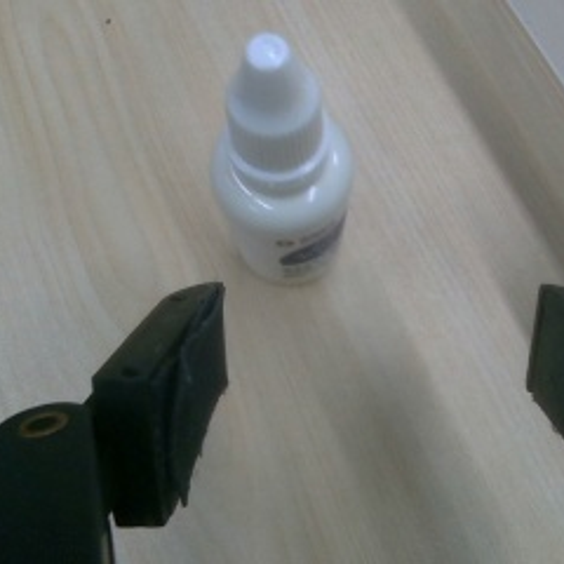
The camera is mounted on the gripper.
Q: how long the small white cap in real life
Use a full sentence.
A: The actual length of the small white cap is close to 0.025 m.
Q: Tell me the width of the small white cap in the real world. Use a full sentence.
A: Edge to edge, the small white cap spans 0.017 m.
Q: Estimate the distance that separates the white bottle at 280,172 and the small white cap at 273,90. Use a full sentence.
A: The small white cap at 273,90 lies at a distance from the white bottle at 280,172 of about 0.018 m.
